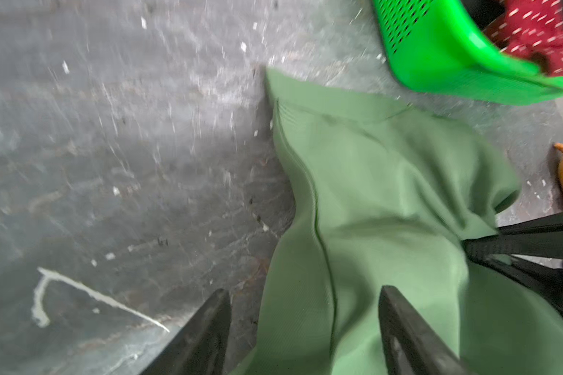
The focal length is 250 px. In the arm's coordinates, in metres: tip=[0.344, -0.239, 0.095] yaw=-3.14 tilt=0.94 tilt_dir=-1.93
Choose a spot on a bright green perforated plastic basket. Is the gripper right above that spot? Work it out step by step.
Bright green perforated plastic basket: at (429, 42)
Going straight down, the gripper lands at: (254, 293)
Gap right in the image ~ 0.132 m
Gap up in the image ~ 0.200 m
Image right, in the arm's axes = (cos(yaw), sin(yaw)) = (cos(-3.14), sin(-3.14)) = (-1.000, -0.002)
Image up, in the arm's axes = (-sin(yaw), cos(yaw)) = (0.002, -1.000)
Move = gap right * image right + gap up * image up = 0.132 * (-1.000, -0.002) + 0.200 * (0.002, -1.000) = (-0.132, -0.200) m
Target = tip + move = (0.344, -0.239) + (-0.132, -0.200) = (0.212, -0.439) m
Length of the move = sqrt((-0.132)**2 + (-0.200)**2) = 0.240 m
Lined up (within 0.02 m)? 0.240 >= 0.02, so no
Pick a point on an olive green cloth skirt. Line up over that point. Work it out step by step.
Olive green cloth skirt: at (391, 186)
Going straight down, the gripper lands at: (254, 293)
Gap right in the image ~ 0.099 m
Gap up in the image ~ 0.073 m
Image right, in the arm's axes = (cos(yaw), sin(yaw)) = (cos(-3.14), sin(-3.14)) = (-1.000, -0.002)
Image up, in the arm's axes = (-sin(yaw), cos(yaw)) = (0.002, -1.000)
Move = gap right * image right + gap up * image up = 0.099 * (-1.000, -0.002) + 0.073 * (0.002, -1.000) = (-0.099, -0.073) m
Target = tip + move = (0.344, -0.239) + (-0.099, -0.073) = (0.245, -0.312) m
Length of the move = sqrt((-0.099)**2 + (-0.073)**2) = 0.123 m
Lined up before the move (within 0.02 m)? 0.123 >= 0.02, so no
